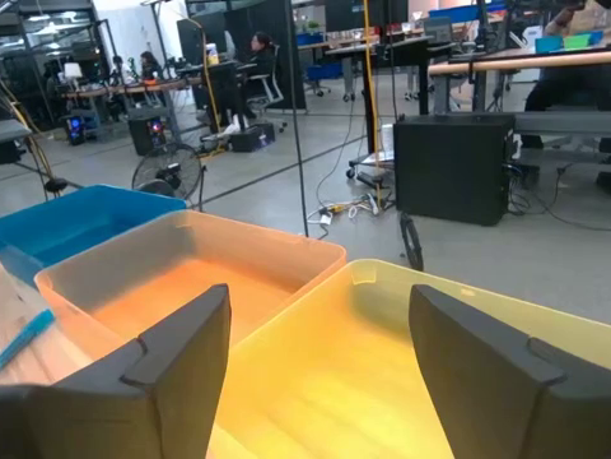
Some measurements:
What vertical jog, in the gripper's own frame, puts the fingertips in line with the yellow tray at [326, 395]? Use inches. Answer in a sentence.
The TCP, moving up or down in the gripper frame to center on the yellow tray at [326, 395], needs to go 6.3 in down.
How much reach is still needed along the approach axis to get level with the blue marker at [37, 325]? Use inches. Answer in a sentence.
Moving straight along its axis, the tool tip reaches the level of the blue marker at [37, 325] after 10.7 in.
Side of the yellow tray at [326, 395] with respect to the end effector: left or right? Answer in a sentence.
Compared with the jaws, the yellow tray at [326, 395] is off to the right.
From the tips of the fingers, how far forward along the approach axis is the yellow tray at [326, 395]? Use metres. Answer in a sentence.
For the fingertips to be even with the yellow tray at [326, 395], the arm must advance 0.142 m.
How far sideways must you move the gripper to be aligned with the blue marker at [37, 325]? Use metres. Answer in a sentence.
The sideways correction needed to align the end effector with the blue marker at [37, 325] is 0.270 m to the left.
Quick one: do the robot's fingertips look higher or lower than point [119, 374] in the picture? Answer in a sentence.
In the picture, the robot's fingertips appear higher than point [119, 374].
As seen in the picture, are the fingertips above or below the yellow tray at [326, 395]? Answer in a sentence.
The fingertips appear above the yellow tray at [326, 395] in the picture.
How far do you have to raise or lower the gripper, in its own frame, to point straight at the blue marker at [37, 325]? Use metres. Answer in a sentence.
The up/down offset of the blue marker at [37, 325] from the tool axis, in the gripper frame, is 0.188 m down.
